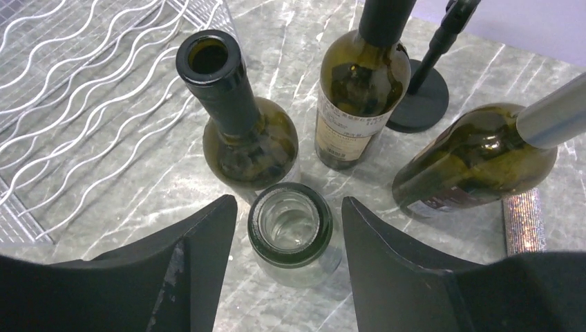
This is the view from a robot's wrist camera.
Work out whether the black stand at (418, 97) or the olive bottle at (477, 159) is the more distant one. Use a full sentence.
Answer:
Comparing how far the black stand at (418, 97) and the olive bottle at (477, 159) are from the camera, the farther is the black stand.
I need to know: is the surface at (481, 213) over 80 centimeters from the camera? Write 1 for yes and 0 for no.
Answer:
0
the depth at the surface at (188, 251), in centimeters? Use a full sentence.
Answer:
The range from the camera to the surface at (188, 251) is 9 centimeters.
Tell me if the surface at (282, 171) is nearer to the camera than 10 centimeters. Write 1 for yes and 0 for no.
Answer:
0
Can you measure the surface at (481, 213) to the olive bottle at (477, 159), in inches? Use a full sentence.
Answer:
The distance from the surface at (481, 213) to the olive bottle at (477, 159) is 9 inches.
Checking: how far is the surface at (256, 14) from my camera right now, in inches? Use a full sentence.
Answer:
The depth of the surface at (256, 14) is 19 inches.
